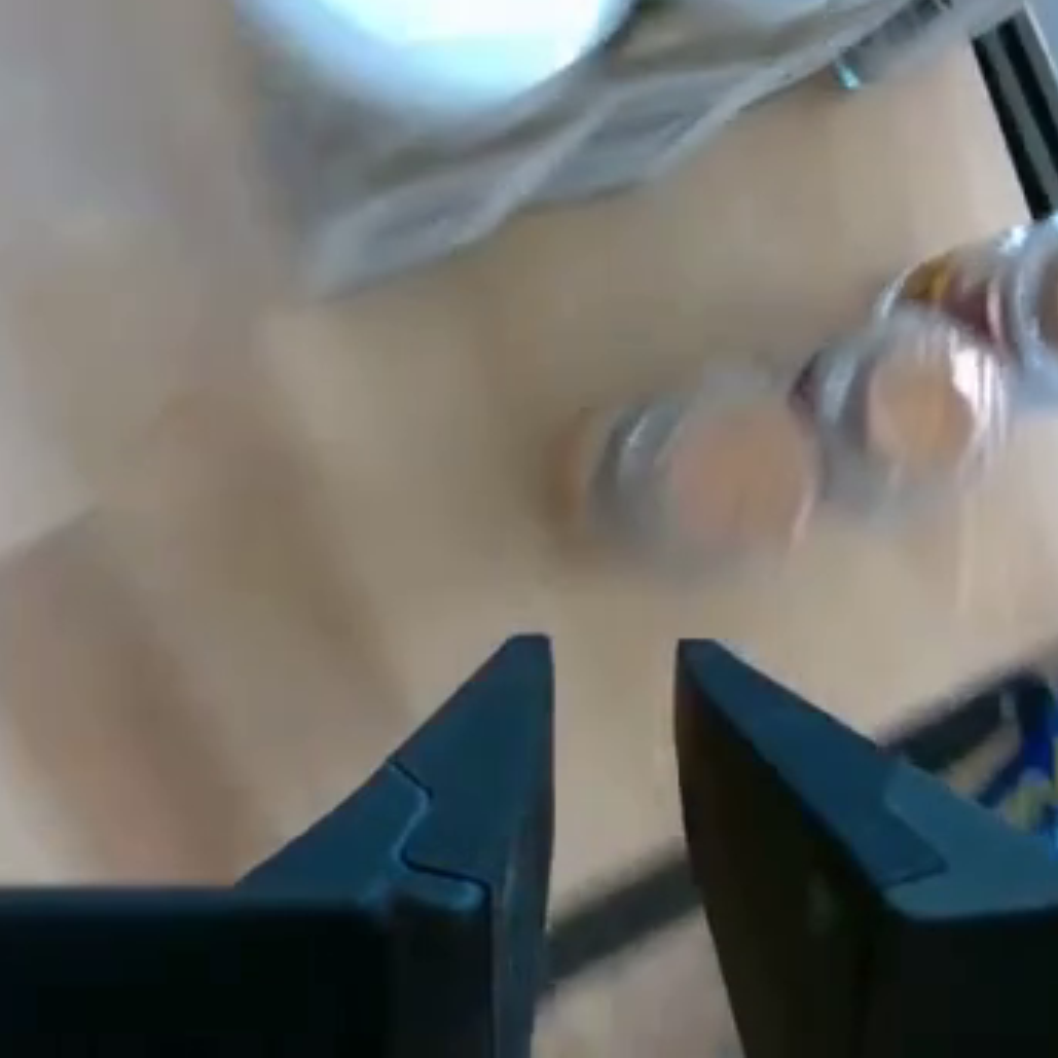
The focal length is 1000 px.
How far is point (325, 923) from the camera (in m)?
0.04
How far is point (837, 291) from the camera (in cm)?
24.9
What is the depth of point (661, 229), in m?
0.24
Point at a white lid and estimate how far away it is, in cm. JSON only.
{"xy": [433, 29], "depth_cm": 11.5}
